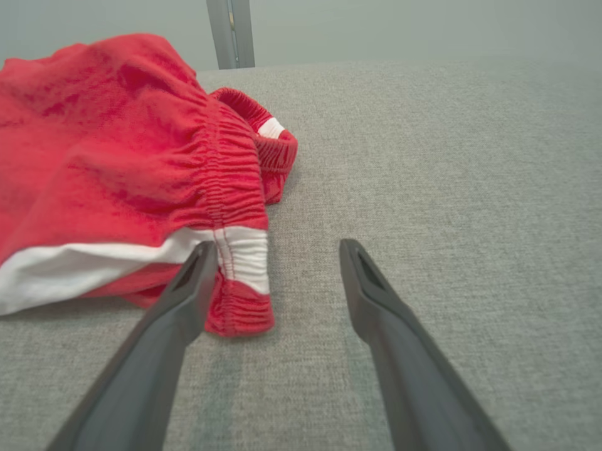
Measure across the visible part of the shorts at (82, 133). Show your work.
Real span ≈ 10.3 cm
Opposite edges: (72, 298), (88, 44)
Apparent span = √((88 - 72)² + (298 - 44)²) = 255 px
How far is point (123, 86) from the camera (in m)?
0.126
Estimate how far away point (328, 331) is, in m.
0.122
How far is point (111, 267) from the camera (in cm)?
11.0
